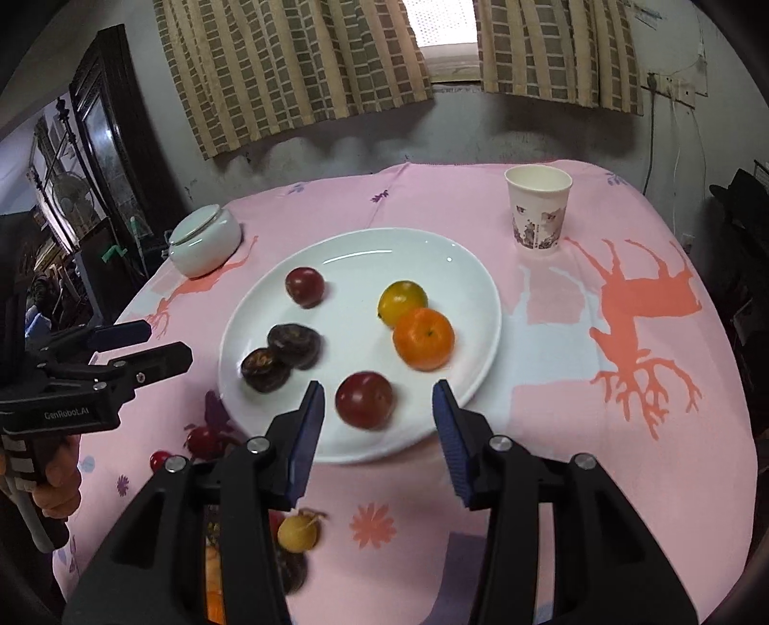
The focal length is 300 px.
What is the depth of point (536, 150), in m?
0.73
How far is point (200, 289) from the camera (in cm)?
39.9
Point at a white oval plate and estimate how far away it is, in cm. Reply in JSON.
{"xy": [359, 263], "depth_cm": 32.5}
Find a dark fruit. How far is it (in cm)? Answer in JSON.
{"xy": [364, 395], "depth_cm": 18.1}
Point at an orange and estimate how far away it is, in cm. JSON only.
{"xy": [423, 335], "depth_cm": 21.0}
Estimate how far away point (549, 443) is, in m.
0.16
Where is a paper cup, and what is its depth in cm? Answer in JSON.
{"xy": [540, 220], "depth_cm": 24.9}
